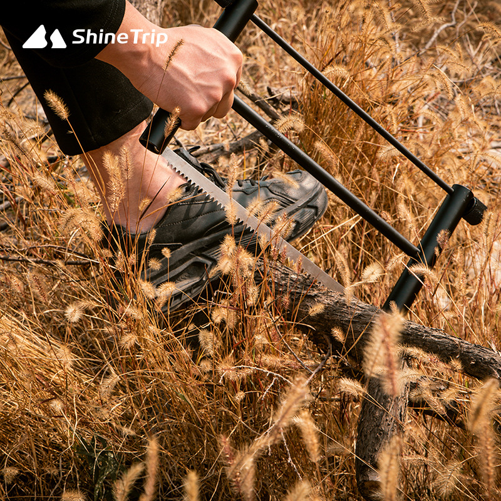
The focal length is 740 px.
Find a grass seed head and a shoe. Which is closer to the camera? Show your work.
Grass seed head: pixel (56, 104), depth ≈ 80.0 cm
Shoe: pixel (208, 230), depth ≈ 91.3 cm
Compare the depths: 80.0 < 91.3
Closer: grass seed head
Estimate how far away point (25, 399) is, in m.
0.81
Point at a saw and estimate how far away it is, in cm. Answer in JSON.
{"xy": [249, 219], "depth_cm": 88.5}
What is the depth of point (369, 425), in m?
0.77
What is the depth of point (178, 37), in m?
0.71
